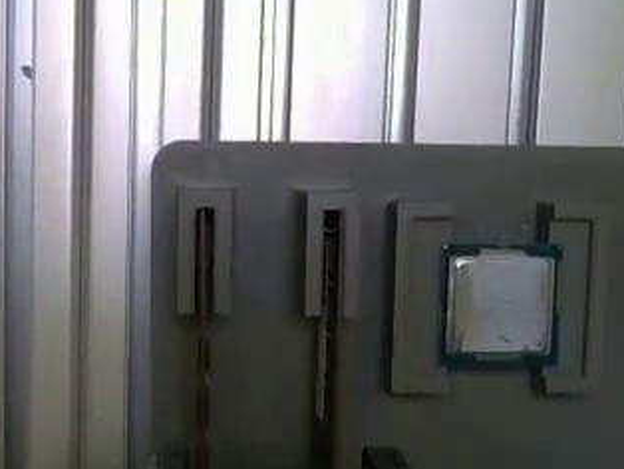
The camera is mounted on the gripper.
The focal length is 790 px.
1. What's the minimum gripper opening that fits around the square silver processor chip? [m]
About 0.03 m.
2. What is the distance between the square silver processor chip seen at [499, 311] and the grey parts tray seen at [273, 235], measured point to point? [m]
I get 0.07 m.
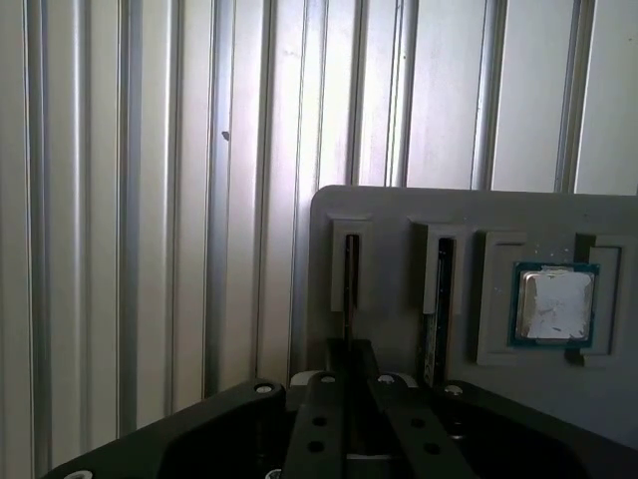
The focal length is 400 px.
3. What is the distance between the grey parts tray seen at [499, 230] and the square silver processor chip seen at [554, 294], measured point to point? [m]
I get 0.03 m.
